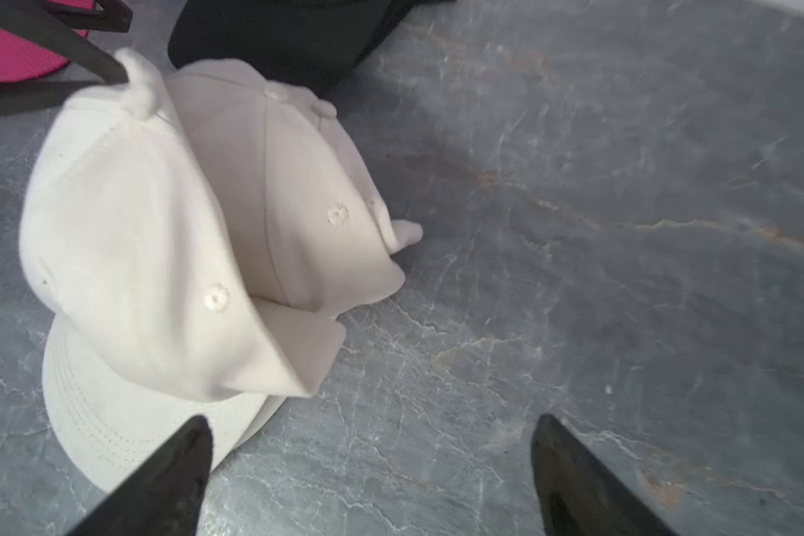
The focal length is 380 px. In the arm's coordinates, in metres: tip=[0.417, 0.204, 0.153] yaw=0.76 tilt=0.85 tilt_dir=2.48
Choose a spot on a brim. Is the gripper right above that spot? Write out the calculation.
Brim: at (301, 45)
Where the gripper would land: (407, 410)
Offset right in the picture ≈ -0.069 m
Offset up in the picture ≈ 0.227 m
Picture right, in the arm's axes = (cos(yaw), sin(yaw)) = (cos(0.76), sin(0.76)) = (0.725, 0.689)
Picture up, in the arm's axes = (-sin(yaw), cos(yaw)) = (-0.689, 0.725)
Move = offset right · picture right + offset up · picture up = -0.069 · (0.725, 0.689) + 0.227 · (-0.689, 0.725) = (-0.206, 0.117) m
Goal = tip + move = (0.417, 0.204) + (-0.206, 0.117) = (0.211, 0.321) m
Length of the move = √((-0.206)² + 0.117²) = 0.237 m
Lined up (within 0.02 m)? 0.237 ≥ 0.02, so no
